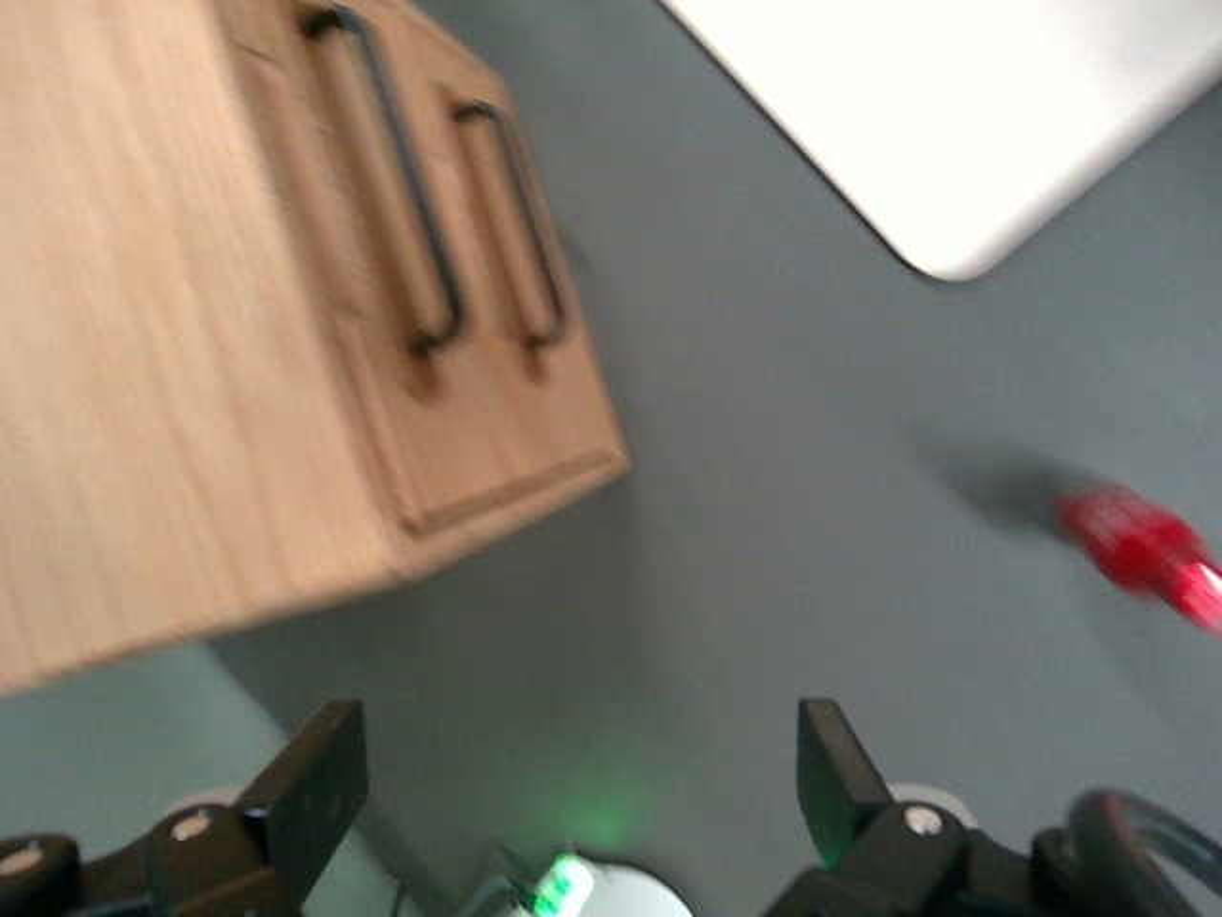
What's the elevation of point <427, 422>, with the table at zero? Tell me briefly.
Relative to the table, the height of point <427, 422> is 271 mm.
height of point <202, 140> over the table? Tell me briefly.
Measured up from the table, point <202, 140> is at 326 mm.
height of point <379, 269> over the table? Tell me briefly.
Point <379, 269> is 271 mm above the table.
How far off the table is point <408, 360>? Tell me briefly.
Relative to the table, the height of point <408, 360> is 270 mm.
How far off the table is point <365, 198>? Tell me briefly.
Point <365, 198> is 266 mm above the table.
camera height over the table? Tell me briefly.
The lens's height over the table is 579 mm.
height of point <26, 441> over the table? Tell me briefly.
Relative to the table, the height of point <26, 441> is 325 mm.
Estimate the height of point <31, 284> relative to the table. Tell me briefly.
Relative to the table, the height of point <31, 284> is 326 mm.
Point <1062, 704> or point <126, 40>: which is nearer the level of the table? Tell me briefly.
The one that's lower is point <1062, 704>.
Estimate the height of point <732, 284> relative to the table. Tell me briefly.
Point <732, 284> is 0 mm above the table.
